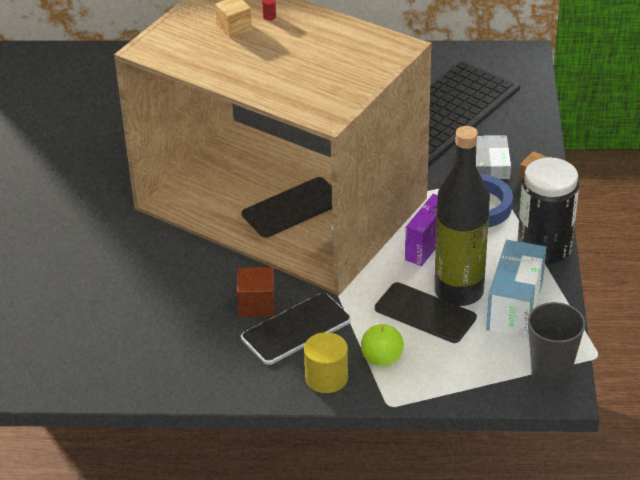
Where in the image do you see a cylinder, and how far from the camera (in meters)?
[326, 362], 2.237 meters

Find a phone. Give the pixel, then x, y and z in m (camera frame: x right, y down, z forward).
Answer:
[295, 328], at (-0.036, 0.131, 2.365)

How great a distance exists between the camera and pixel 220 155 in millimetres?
2677

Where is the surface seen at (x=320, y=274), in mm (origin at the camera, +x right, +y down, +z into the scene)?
(1, 53, 2452)

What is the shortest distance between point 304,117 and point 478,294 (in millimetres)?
392

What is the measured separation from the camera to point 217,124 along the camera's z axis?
270.7 cm

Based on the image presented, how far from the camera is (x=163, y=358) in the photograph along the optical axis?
233.7cm

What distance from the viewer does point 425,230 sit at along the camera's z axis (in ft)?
7.979

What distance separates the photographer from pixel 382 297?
241.1 cm

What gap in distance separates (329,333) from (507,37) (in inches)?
34.59

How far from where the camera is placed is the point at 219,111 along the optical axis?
2.697 meters

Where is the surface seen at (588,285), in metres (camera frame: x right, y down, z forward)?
(0.636, 0.108, 3.780)

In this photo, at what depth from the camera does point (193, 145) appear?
266.3 cm

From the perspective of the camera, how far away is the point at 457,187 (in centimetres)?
227.2

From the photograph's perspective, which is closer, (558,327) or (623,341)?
(558,327)

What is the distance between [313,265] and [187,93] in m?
0.365

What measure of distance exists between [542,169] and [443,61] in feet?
1.747

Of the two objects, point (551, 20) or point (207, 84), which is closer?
point (207, 84)

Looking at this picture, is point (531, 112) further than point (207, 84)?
Yes
